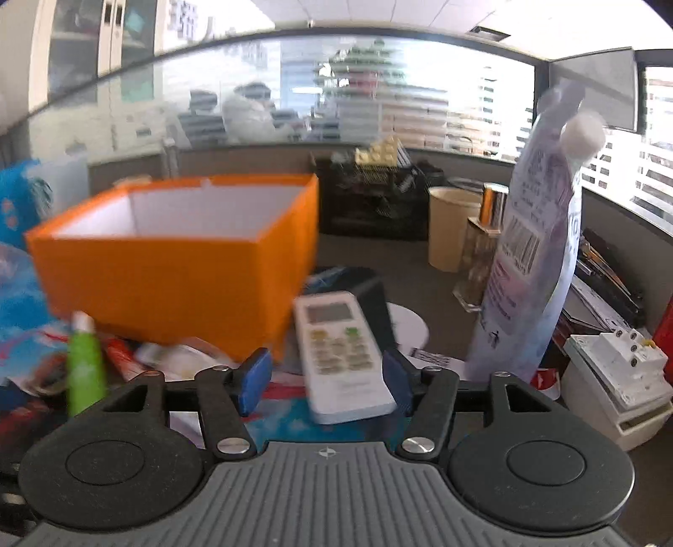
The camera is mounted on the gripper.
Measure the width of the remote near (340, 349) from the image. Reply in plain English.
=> The remote near (340, 349) is roughly 5.6 cm across.
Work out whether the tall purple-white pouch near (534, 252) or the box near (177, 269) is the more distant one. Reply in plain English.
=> Comparing the tall purple-white pouch near (534, 252) with the box near (177, 269), the object at greater depth is the box.
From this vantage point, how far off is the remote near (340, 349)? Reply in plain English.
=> The remote near (340, 349) appears at a camera distance of 22.2 cm.
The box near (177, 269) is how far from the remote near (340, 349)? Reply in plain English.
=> In the real scene, the remote near (340, 349) and the box near (177, 269) are separated by 13.1 cm, point to point.
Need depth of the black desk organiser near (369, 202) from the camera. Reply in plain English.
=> The black desk organiser near (369, 202) appears at a camera distance of 45.0 cm.
